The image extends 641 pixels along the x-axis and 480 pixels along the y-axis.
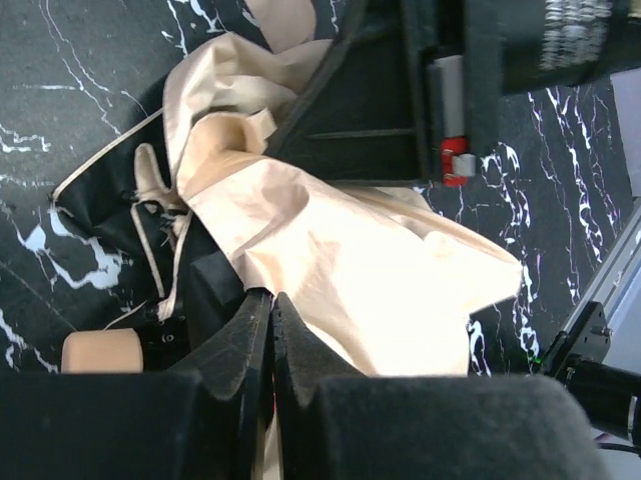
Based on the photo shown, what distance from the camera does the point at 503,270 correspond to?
0.181m

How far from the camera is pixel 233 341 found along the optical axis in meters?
0.094

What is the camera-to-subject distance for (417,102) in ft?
0.522

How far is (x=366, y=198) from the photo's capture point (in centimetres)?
18.8

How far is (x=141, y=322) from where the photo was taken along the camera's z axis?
7.39 inches

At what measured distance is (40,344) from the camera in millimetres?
162

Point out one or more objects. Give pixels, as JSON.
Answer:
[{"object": "short tan handle", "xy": [101, 352]}]

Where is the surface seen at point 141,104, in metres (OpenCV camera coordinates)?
(-0.078, -0.060, 0.183)

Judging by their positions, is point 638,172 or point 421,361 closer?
point 421,361

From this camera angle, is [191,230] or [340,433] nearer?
[340,433]

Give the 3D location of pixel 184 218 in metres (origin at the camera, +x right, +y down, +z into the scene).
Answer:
(-0.056, -0.009, 0.172)

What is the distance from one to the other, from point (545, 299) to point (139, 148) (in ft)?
1.308

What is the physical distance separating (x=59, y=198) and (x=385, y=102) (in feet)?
0.439

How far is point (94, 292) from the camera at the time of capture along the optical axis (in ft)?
0.571

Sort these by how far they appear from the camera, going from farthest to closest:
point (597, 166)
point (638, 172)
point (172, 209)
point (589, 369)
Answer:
point (638, 172) → point (597, 166) → point (589, 369) → point (172, 209)

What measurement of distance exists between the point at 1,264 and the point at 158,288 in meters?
0.062

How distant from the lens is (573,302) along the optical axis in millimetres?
474

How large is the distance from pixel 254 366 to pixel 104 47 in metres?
0.158
